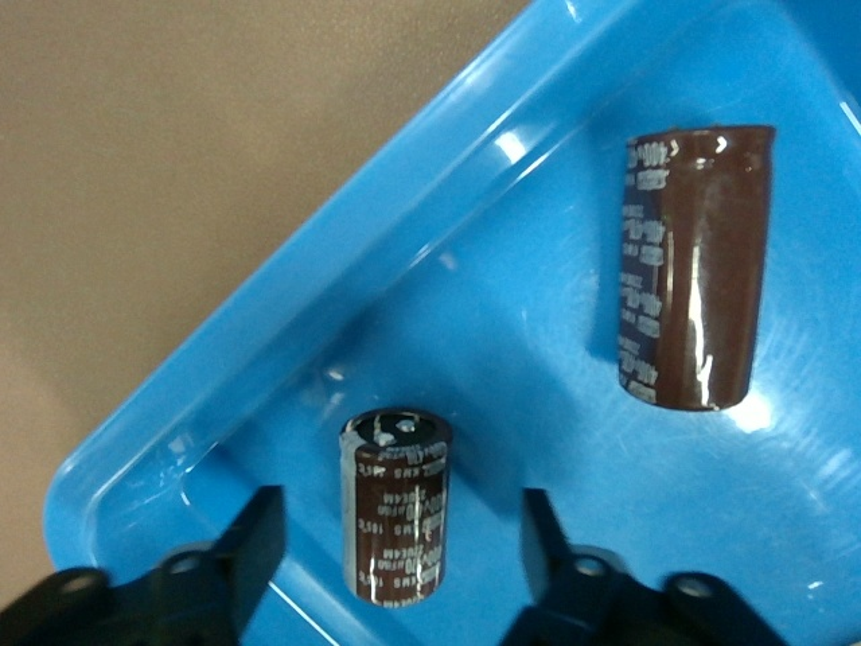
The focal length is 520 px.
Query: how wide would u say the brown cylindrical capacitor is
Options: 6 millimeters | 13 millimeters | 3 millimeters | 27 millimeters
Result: 27 millimeters
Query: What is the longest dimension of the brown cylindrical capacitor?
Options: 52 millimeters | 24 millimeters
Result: 52 millimeters
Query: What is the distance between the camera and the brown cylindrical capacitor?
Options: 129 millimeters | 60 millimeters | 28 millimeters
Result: 129 millimeters
